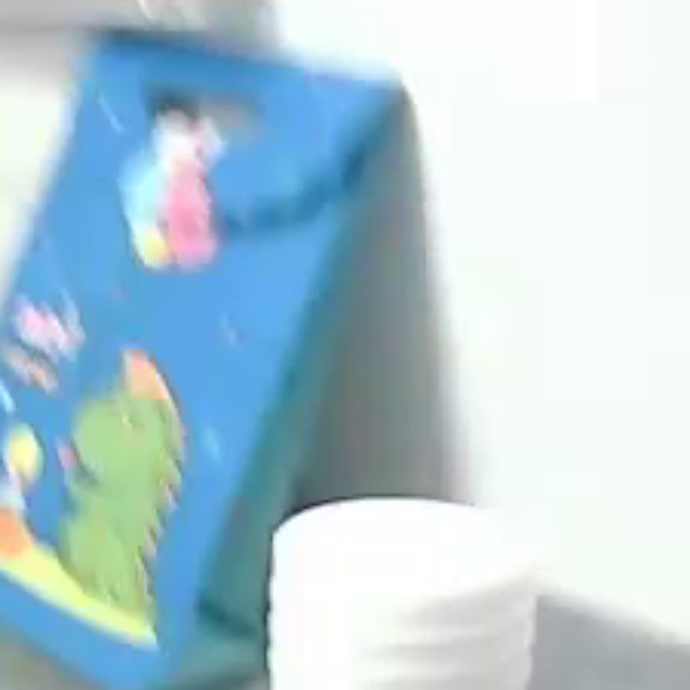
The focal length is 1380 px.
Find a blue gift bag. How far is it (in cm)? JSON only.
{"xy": [121, 464], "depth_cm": 57.9}
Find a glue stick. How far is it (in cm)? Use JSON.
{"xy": [400, 651], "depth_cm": 10.8}
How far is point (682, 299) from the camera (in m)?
0.498
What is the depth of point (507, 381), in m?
0.570
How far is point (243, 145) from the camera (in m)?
0.566
